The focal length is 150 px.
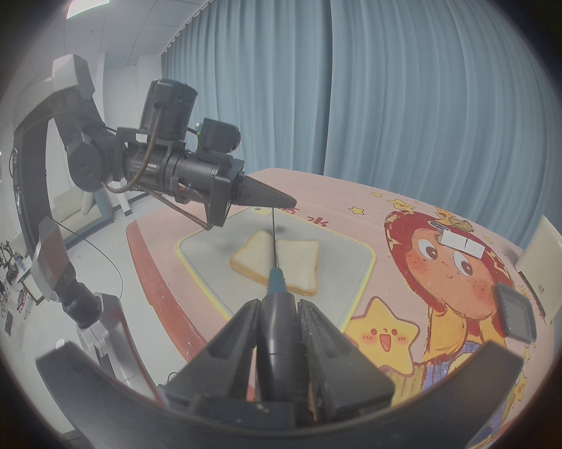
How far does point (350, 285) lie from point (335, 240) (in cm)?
8.2

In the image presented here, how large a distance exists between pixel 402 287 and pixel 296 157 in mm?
1099

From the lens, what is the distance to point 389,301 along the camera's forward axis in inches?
5.47

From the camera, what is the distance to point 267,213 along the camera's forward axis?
29.8cm

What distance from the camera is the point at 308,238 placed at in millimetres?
234

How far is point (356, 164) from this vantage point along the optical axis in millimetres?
856

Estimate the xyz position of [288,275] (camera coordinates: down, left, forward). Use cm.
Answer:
(5.8, -0.9, 16.5)

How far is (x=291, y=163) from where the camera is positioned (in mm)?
1123

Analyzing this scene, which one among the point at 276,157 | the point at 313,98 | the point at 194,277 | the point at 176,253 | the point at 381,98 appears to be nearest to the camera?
the point at 194,277

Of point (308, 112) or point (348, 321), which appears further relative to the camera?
point (308, 112)

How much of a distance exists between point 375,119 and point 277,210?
2.966 ft

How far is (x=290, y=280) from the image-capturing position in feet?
0.52

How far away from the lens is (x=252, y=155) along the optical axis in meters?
1.34

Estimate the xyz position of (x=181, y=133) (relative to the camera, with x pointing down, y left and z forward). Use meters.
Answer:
(-0.098, 0.107, 0.130)

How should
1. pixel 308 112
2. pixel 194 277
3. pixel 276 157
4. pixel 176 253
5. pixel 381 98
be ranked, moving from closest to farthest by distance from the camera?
pixel 194 277
pixel 176 253
pixel 381 98
pixel 308 112
pixel 276 157

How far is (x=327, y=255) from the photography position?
0.20 metres

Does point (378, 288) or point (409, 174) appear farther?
point (409, 174)

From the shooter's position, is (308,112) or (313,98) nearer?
(313,98)

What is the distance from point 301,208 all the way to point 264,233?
5.03 inches

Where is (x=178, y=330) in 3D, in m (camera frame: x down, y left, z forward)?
(0.105, 0.100, 0.114)

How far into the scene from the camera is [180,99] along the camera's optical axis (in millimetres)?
106

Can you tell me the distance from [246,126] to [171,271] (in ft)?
4.66

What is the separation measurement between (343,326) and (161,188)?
0.768 feet
